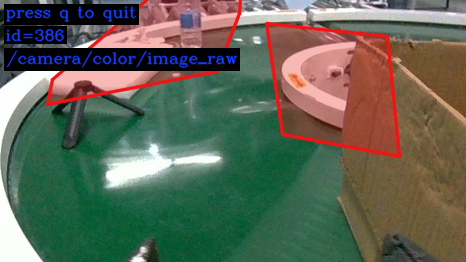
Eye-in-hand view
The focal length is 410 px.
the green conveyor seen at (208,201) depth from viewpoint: 517 mm
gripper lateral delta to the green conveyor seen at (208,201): left: 45 mm
